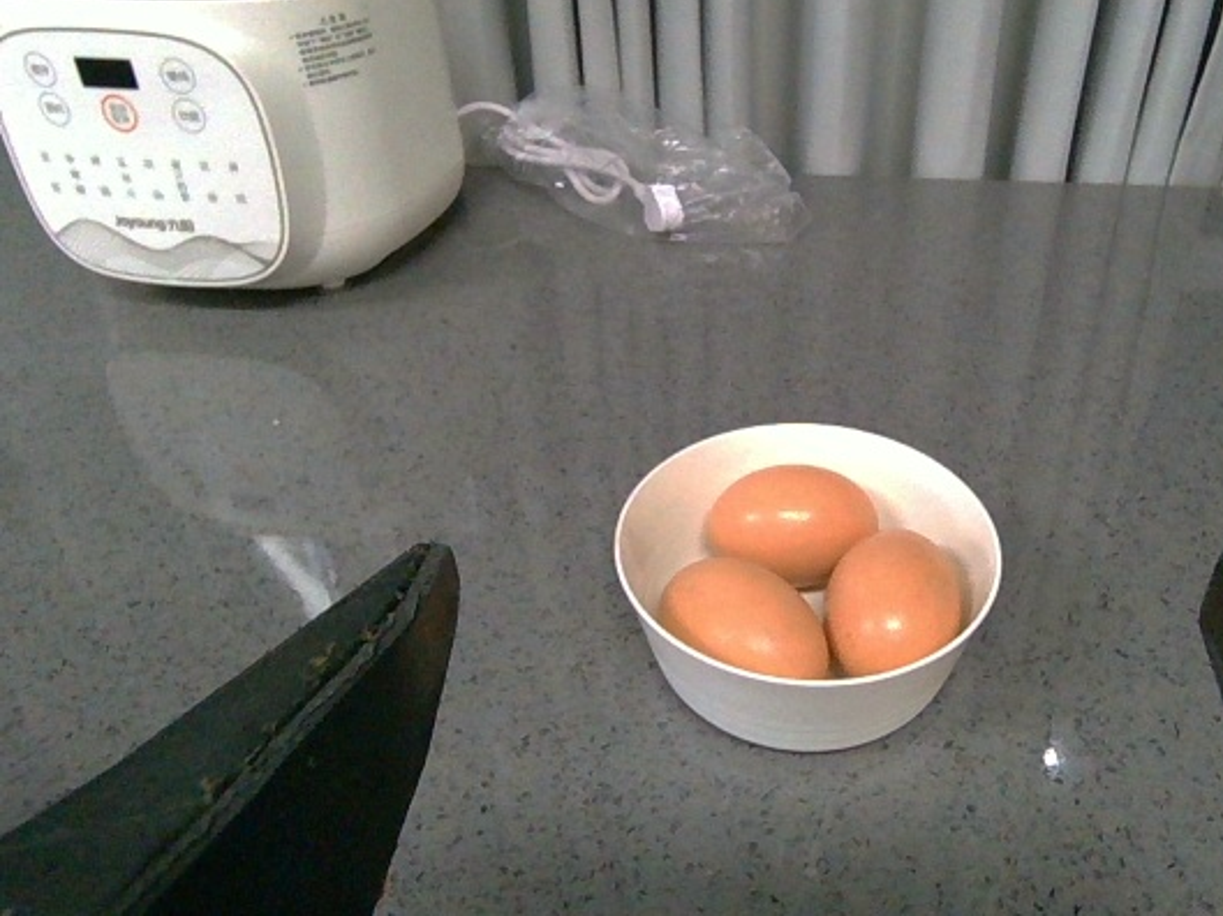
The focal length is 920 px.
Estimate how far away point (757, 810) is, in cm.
25.9
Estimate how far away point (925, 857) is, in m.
0.248
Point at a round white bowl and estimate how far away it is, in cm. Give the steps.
Location: (916, 493)
Endpoints: (750, 428), (888, 732)
Span in pixels = √((888 - 750)² + (732 - 428)²) = 334 px
Real span ≈ 11.4 cm
Depth = focal length · real span / span in pixels = 920 · 11.4 / 334 = 31.4 cm
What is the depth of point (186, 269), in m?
0.494
